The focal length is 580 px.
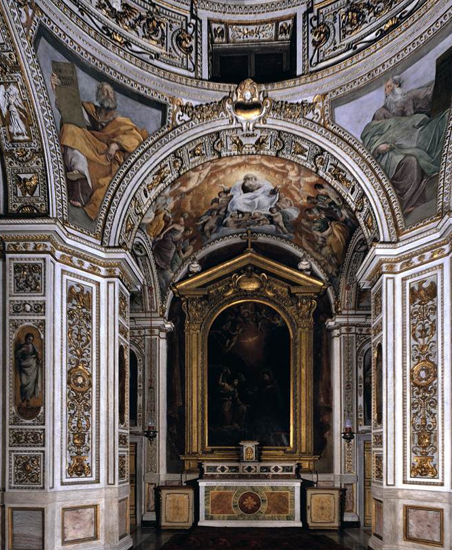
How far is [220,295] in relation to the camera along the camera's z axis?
16.4 meters

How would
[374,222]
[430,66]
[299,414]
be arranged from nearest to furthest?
[430,66] → [374,222] → [299,414]

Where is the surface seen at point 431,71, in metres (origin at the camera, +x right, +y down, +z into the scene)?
(3.43, -3.38, 9.62)

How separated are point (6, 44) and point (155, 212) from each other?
5.23 meters

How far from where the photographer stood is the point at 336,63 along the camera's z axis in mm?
10602

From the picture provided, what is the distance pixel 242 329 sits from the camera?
16201mm

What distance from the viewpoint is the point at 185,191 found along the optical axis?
44.4 feet

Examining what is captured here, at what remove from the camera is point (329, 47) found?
10.7 metres

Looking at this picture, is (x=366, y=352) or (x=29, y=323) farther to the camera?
(x=366, y=352)

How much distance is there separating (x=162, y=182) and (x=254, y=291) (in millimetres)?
5260

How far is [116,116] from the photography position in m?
10.8

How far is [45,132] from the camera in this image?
32.4 ft

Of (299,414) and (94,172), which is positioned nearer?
(94,172)

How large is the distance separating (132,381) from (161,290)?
2669 millimetres

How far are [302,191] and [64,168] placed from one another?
5785 millimetres

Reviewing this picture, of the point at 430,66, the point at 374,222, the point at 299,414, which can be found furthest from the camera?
the point at 299,414

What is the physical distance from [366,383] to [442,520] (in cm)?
638

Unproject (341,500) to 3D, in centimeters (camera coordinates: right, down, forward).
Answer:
(290, 568, 1404)

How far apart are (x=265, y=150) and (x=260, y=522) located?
894 cm

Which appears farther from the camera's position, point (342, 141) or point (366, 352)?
point (366, 352)

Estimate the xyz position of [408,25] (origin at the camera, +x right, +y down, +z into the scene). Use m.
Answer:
(3.01, -4.09, 9.54)

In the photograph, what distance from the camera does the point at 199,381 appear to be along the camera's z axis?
15.9m

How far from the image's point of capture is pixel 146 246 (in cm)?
1465
